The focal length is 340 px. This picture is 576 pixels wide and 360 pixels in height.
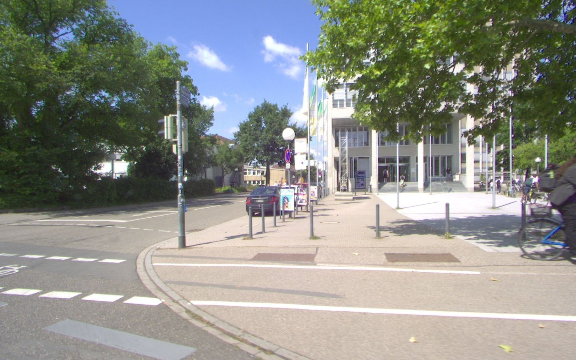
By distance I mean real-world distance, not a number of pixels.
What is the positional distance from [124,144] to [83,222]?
17276 mm

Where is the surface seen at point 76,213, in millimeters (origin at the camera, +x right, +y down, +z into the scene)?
(-12101, 1832, 19618)

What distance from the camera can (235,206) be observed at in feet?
77.5

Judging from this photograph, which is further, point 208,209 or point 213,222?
point 208,209

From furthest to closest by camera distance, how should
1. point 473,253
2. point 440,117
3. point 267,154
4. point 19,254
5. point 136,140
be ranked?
point 267,154 > point 136,140 > point 440,117 > point 19,254 > point 473,253

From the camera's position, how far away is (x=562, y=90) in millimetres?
9494

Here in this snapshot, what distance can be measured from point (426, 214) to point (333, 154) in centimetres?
3084

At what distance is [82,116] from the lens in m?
24.1

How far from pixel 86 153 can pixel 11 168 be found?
15.3 feet

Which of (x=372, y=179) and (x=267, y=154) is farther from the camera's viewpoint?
(x=267, y=154)

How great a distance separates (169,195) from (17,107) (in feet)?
50.6

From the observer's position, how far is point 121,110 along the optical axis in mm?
25182

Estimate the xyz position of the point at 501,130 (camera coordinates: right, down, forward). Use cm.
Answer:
(638, -143, 1035)

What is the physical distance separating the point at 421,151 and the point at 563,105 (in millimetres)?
31950

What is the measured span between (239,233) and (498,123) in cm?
842

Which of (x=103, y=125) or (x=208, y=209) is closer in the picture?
(x=208, y=209)

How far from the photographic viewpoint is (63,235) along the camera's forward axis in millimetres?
10642

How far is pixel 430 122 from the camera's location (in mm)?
10705

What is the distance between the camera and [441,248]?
7.20 metres

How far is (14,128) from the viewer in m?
20.9

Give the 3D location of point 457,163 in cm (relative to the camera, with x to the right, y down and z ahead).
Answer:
(2225, -211, 4528)

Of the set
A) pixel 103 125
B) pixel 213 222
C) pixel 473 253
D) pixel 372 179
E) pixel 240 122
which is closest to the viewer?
pixel 473 253

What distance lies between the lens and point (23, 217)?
17.2 m
